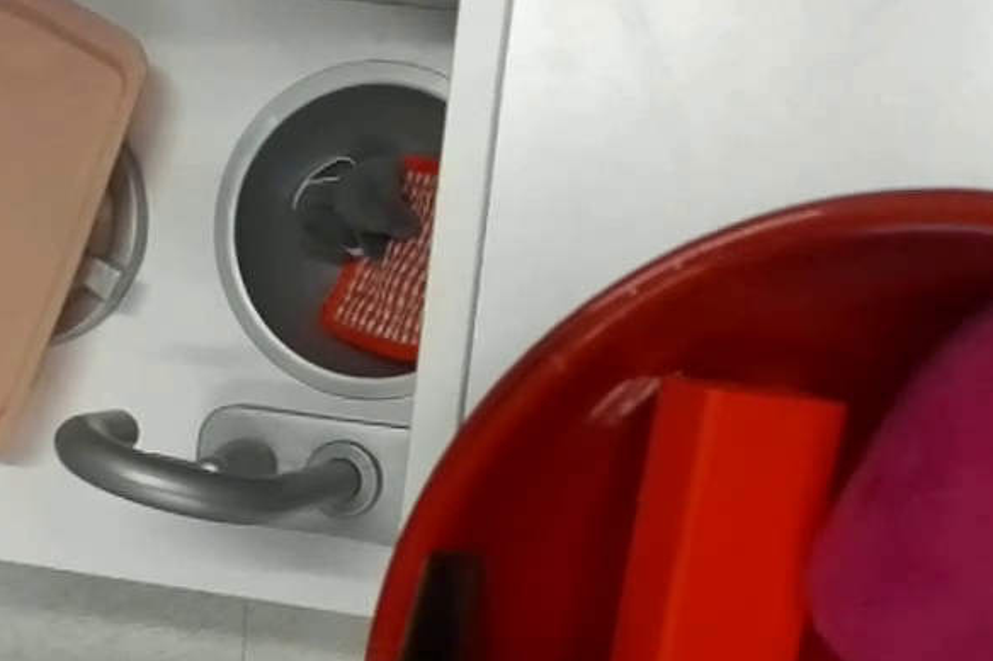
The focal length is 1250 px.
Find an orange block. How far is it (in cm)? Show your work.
Pixel: (740, 446)
Opposite edges: (618, 606), (799, 639)
Size in pixels = √((799 - 618)² + (639 - 606)²) = 184 px
True size ≈ 3.0 cm
Depth = focal length × true size / size in pixels = 1250 × 3.0 / 184 = 20.4 cm
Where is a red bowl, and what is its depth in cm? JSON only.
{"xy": [808, 301], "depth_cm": 19.2}
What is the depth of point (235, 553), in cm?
63.9
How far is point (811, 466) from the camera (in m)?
0.200
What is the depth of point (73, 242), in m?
0.608
